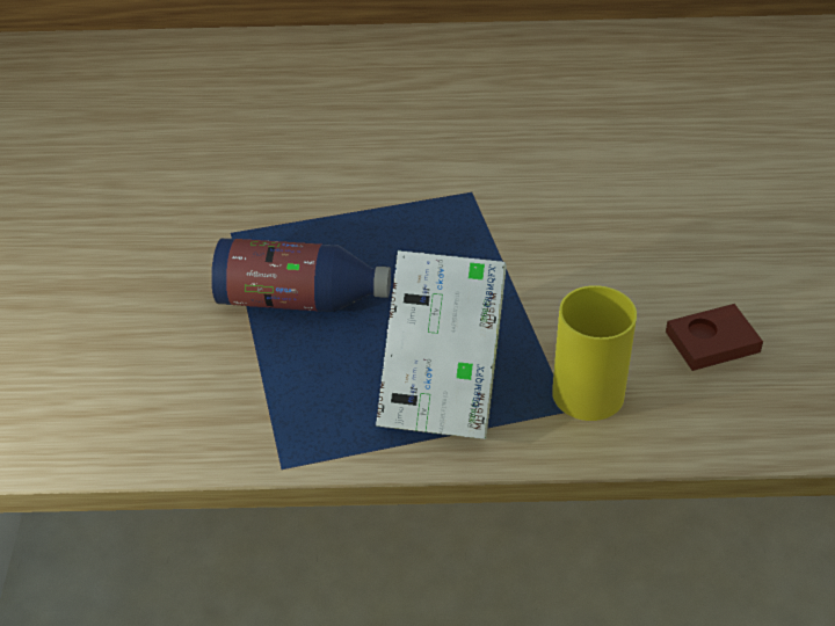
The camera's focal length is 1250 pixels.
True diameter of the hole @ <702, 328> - 2.8 cm
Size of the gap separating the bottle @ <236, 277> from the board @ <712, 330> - 27.3 cm
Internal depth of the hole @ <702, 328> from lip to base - 0.7 cm
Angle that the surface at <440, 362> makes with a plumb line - 50°
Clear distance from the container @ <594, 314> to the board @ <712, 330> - 7.1 cm
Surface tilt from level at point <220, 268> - 42°
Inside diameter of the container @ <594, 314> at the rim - 6.3 cm
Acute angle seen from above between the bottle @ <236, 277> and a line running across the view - 7°
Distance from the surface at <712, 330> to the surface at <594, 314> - 14.5 cm
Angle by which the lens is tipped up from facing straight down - 46°
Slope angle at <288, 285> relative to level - 64°
